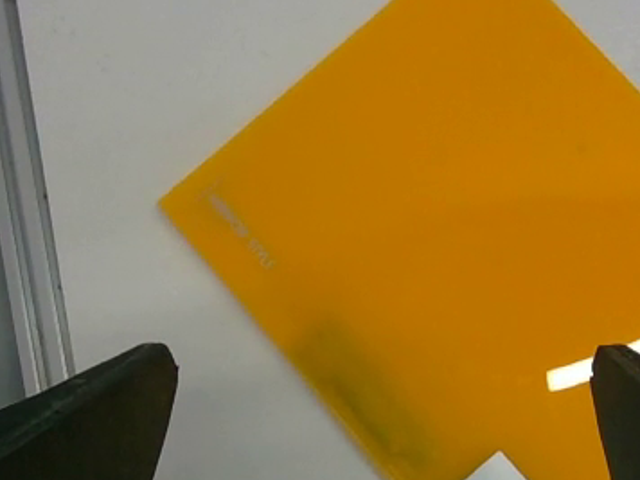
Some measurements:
Judging by eye, the file at (511, 292) is 0.361 meters from the camera.
Judging by eye, the surface at (340, 250) is 0.385 meters from the camera.
Judging by eye, the surface at (502, 6) is 0.378 meters from the camera.
Judging by eye, the surface at (65, 328) is 0.433 meters from the camera.
Judging by eye, the surface at (448, 160) is 0.376 meters from the camera.
Judging by eye, the surface at (439, 153) is 0.378 meters from the camera.
